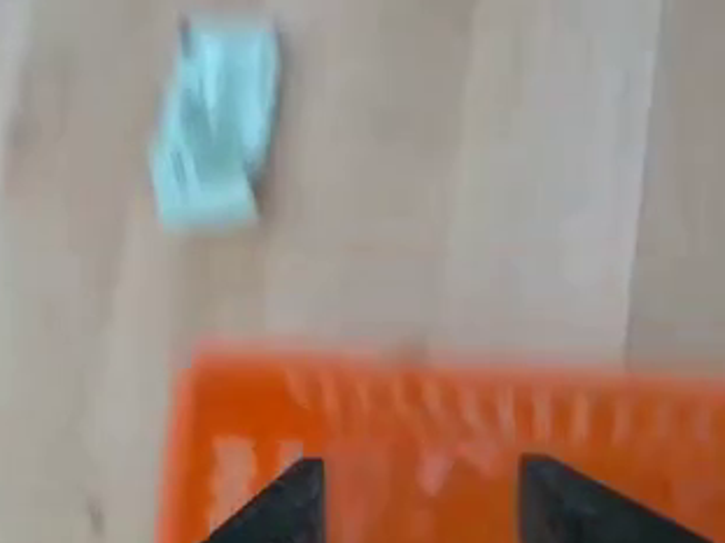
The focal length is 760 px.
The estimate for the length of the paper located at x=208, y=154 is 6cm.
